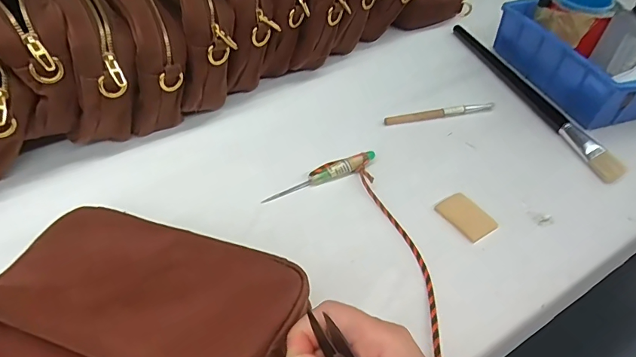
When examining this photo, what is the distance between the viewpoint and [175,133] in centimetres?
46.4

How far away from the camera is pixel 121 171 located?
0.427 meters

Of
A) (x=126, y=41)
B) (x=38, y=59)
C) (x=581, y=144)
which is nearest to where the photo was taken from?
(x=38, y=59)

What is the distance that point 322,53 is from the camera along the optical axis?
51.6 cm

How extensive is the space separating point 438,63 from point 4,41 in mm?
474

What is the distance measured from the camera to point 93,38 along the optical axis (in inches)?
14.37

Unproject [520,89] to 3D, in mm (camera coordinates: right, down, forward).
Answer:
(245, -108, 520)

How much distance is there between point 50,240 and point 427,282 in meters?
0.272

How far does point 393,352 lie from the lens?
218 millimetres

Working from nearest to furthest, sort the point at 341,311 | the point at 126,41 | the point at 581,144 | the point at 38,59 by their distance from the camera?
the point at 341,311
the point at 38,59
the point at 126,41
the point at 581,144

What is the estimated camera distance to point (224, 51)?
0.420 m

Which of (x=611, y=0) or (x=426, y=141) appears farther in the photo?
(x=611, y=0)

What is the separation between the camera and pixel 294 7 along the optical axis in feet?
1.499

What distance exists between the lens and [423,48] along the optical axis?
59.6 centimetres

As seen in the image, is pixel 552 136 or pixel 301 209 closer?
pixel 301 209

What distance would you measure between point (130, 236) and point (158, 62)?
180 mm

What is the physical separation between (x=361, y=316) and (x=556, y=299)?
0.182 metres

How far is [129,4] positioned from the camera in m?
0.398

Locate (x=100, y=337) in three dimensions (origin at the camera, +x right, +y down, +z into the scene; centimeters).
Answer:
(-11.6, 8.4, 22.8)

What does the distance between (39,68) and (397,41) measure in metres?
0.434

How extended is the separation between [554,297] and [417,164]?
175 mm

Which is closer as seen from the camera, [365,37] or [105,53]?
[105,53]

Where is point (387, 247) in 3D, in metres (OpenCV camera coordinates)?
(0.058, 0.057, 0.356)
